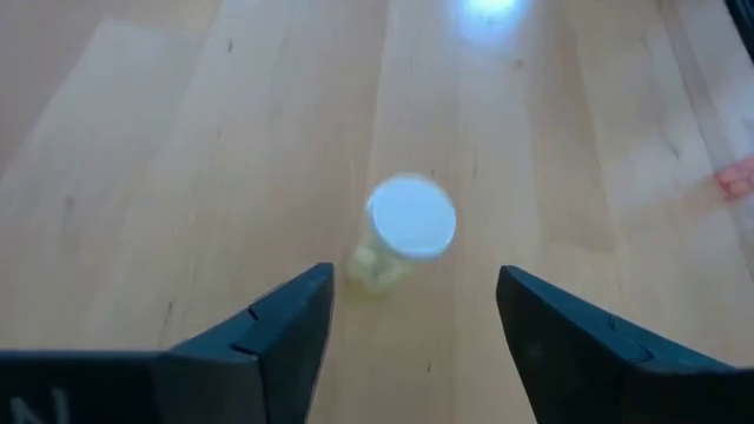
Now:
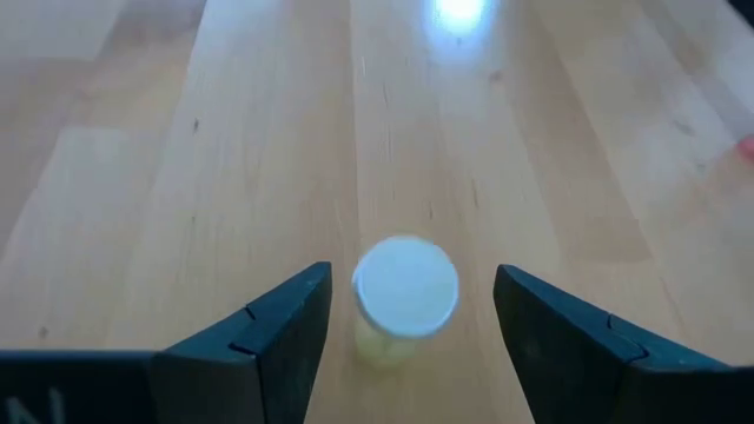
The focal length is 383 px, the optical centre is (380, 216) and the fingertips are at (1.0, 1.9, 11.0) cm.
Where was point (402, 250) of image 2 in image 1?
[411, 188]
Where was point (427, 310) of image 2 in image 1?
[427, 239]
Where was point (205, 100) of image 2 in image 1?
[241, 23]
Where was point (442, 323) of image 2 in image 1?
[437, 252]
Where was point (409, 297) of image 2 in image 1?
[414, 225]
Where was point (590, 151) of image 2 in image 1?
[586, 153]
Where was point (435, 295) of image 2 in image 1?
[436, 226]
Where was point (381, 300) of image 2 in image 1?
[390, 224]
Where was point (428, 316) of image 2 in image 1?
[427, 243]
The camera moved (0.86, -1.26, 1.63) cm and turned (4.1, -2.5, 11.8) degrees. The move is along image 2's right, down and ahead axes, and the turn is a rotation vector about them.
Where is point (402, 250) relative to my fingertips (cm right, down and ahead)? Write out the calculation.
Match in image 1: (411, 188)
Lens distortion: small
Without the rotation = (411, 188) rotated by (-4.1, 2.5, -11.8) degrees = (424, 208)
Shift in y = 208 − 250 = -42 px
Pixels from centre = 208 − 216 = -8 px
Depth = (focal length × move down − pixels from centre × move ahead) ÷ shift = (383 × (-1.26) − (-8) × 1.63) ÷ (-42) = (-482.58 − (-13.04)) ÷ (-42) = -469.54 ÷ (-42) = 11.2 cm
Right of the camera = (x − centre x) × depth ÷ focal length = (402 − 380) × 11.2 ÷ 383 = 0.6 cm
Down from the camera = (y − centre y) × depth ÷ focal length = (250 − 216) × 11.2 ÷ 383 = 1.0 cm
From the fingertips = (right, down, depth) − fingertips = (0.6, 1.0, 11.2) − (1.0, 1.9, 11.0) = (-0.4, -0.9, 0.2) cm
If I closed now, would that point be between the fingertips? maybe
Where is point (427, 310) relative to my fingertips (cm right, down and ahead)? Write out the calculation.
Match in image 1: (427, 239)
Lens distortion: small
Without the rotation = (427, 239) rotated by (-4.1, 2.5, -11.8) degrees = (451, 255)
Shift in y = 255 − 310 = -55 px
Pixels from centre = 255 − 216 = 39 px
Depth = (focal length × move down − pixels from centre × move ahead) ÷ shift = (383 × (-1.26) − 39 × 1.63) ÷ (-55) = (-482.58 − 63.57) ÷ (-55) = -546.15 ÷ (-55) = 9.9 cm
Right of the camera = (x − centre x) × depth ÷ focal length = (427 − 380) × 9.9 ÷ 383 = 1.2 cm
Down from the camera = (y − centre y) × depth ÷ focal length = (310 − 216) × 9.9 ÷ 383 = 2.4 cm
From the fingertips = (right, down, depth) − fingertips = (1.2, 2.4, 9.9) − (1.0, 1.9, 11.0) = (0.2, 0.5, -1.1) cm
If I closed now, would that point be between the fingertips? yes
